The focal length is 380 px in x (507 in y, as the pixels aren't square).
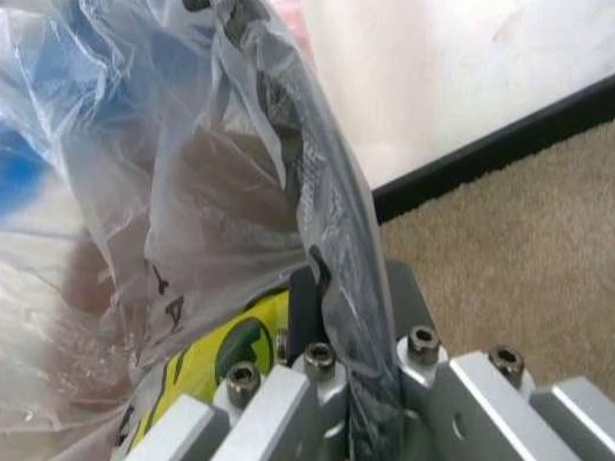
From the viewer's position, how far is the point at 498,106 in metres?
0.459

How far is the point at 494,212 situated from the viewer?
1.615 feet

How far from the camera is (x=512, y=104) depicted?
0.460m

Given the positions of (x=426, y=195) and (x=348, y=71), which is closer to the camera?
(x=348, y=71)

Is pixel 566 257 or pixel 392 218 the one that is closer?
pixel 566 257

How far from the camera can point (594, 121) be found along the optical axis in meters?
0.483

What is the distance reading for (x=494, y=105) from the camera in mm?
458

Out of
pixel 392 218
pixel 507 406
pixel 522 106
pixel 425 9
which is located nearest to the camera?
pixel 507 406

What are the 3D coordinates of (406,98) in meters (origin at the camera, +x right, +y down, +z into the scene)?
(0.112, -0.111, 0.435)

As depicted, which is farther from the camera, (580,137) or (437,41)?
(580,137)

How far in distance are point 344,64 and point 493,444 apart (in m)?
0.369

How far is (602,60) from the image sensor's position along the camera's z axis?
44.3 centimetres

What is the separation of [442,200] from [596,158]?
18.2 centimetres

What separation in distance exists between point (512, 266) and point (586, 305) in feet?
0.253

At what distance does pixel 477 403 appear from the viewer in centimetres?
7.1

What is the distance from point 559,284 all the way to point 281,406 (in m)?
0.459

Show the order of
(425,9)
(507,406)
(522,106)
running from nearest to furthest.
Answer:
(507,406)
(425,9)
(522,106)

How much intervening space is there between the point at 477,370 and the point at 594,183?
1.633 ft

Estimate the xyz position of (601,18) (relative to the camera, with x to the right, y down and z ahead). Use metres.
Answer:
(0.311, -0.168, 0.413)

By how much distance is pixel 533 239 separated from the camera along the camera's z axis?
460 millimetres

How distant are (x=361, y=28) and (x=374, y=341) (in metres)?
0.339

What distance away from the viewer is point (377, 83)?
42.0 cm

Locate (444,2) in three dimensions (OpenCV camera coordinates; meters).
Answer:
(0.134, -0.167, 0.380)
